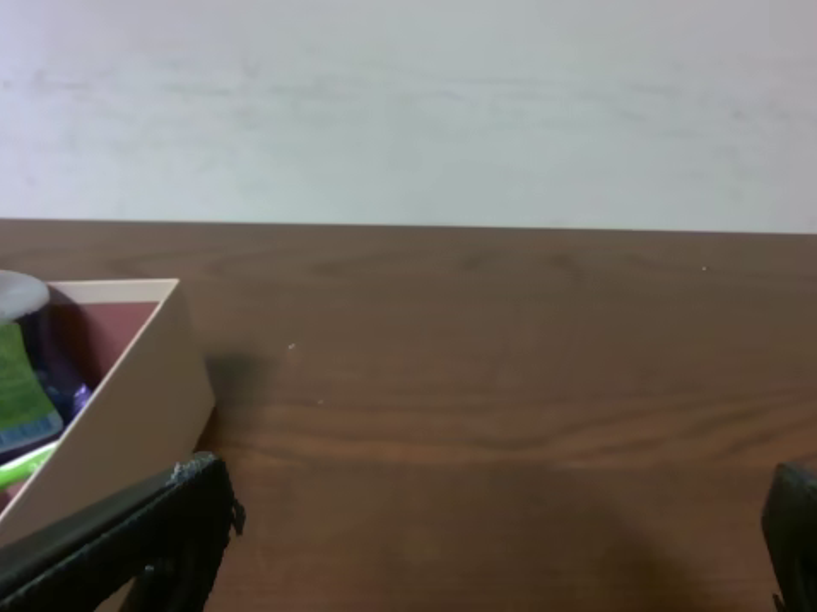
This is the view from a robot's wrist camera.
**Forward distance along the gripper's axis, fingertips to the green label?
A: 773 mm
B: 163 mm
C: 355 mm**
B: 163 mm

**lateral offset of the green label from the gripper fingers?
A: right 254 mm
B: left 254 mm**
B: left 254 mm

